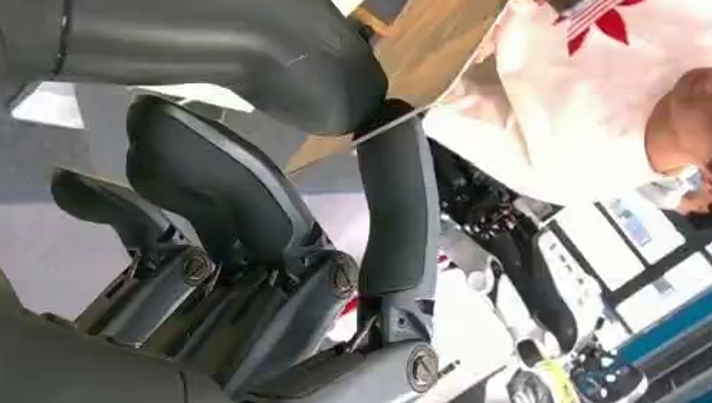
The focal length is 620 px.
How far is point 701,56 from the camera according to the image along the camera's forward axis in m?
0.816

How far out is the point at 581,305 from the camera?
6.518 ft

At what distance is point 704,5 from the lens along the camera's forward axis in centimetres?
81.7

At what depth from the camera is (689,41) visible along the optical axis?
820mm

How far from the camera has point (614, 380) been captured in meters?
2.022

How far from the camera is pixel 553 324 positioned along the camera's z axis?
189.6cm

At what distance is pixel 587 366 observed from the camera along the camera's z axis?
2027mm

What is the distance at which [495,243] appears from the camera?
77.38 inches
